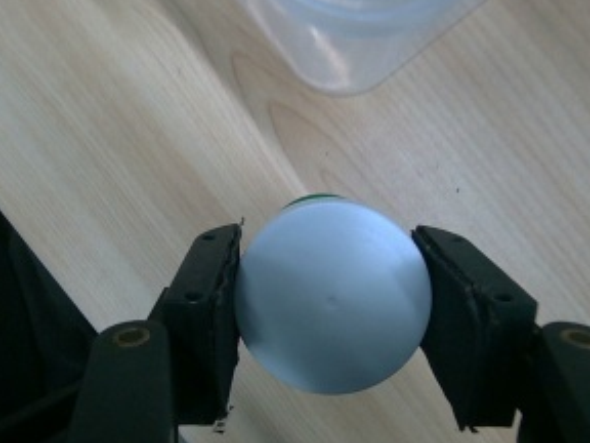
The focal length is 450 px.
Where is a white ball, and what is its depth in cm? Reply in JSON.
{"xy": [332, 290], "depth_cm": 8.1}
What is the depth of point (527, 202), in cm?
20.0
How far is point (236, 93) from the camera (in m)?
0.204
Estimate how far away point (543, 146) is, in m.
0.198
